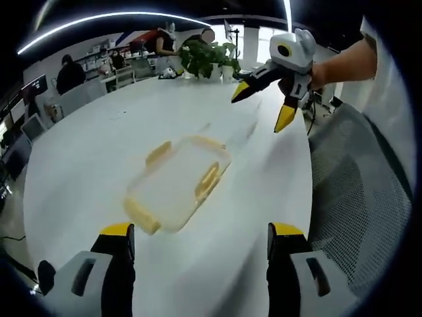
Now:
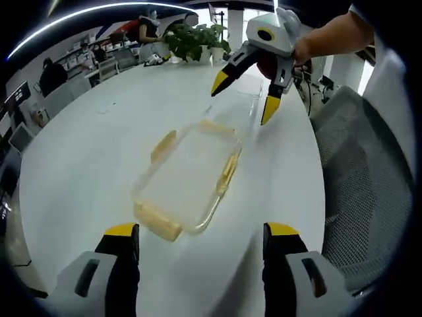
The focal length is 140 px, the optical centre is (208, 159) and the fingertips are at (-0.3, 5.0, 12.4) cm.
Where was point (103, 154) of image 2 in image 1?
[107, 156]
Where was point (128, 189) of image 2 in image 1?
[122, 190]
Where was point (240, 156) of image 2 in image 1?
[227, 169]
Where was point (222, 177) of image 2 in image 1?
[201, 185]
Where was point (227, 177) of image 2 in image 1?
[208, 186]
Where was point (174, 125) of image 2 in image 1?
[172, 137]
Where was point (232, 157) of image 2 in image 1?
[213, 168]
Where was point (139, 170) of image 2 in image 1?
[134, 172]
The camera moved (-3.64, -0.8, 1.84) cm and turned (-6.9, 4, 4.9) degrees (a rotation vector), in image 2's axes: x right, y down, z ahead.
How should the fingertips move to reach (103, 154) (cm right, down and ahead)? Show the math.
Match in image 1: (107, 156)
Lens distortion: large, but it has little effect on this depth
With the camera's turn undone = (107, 156) rotated by (6.9, -4, -4.9) degrees = (90, 148)
Shift in x = 90 - 103 = -13 px
Pixels from centre = 90 - 208 = -118 px
Depth = (focal length * move right - pixels from centre * move ahead) / shift = (140 * (-3.64) - (-118) * 1.84) / (-13) = (-509.6 - (-217.12)) / (-13) = -292.48 / (-13) = 22.5 cm
Right of the camera: about -21.4 cm
Down from the camera: about -1.0 cm
Offset = (right, down, depth) - fingertips = (-21.4, -1.0, 22.5) - (-0.3, 5.0, 12.4) = (-21.1, -6.0, 10.1) cm
Between the fingers? no
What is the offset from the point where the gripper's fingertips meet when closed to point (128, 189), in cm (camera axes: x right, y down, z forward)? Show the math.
Match in image 1: (122, 190)
Lens distortion: too large to triangulate
Depth by eye: about 17.4 cm
Right of the camera: about -11.5 cm
Down from the camera: about 4.3 cm
Offset = (right, down, depth) - fingertips = (-11.5, 4.3, 17.4) - (-0.3, 5.0, 12.4) = (-11.2, -0.7, 5.0) cm
Between the fingers? no
